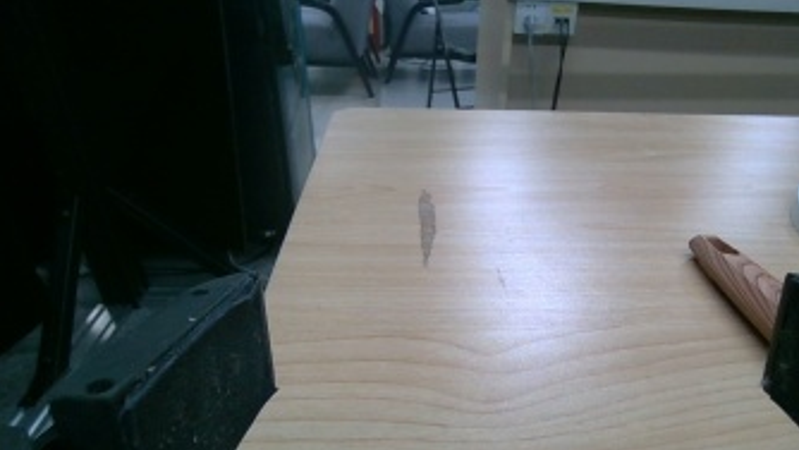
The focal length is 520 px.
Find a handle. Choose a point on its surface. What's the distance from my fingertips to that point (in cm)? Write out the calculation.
Where the fingertips would meet: at (510, 291), depth ≈ 11.2 cm
Handle: at (740, 276), depth ≈ 22.8 cm
Ahead = object depth − fingertip depth = 22.8 − 11.2 = 11.6 cm
Right of the fingertips ≈ 11.2 cm
Down from the fingertips ≈ -0.5 cm
Distance = √(ahead² + right² + down²) = √(11.6² + 11.2² + (-0.5)²) = 16.1 cm
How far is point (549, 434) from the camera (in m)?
0.17
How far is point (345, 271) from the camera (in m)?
0.24
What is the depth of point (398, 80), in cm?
331.4
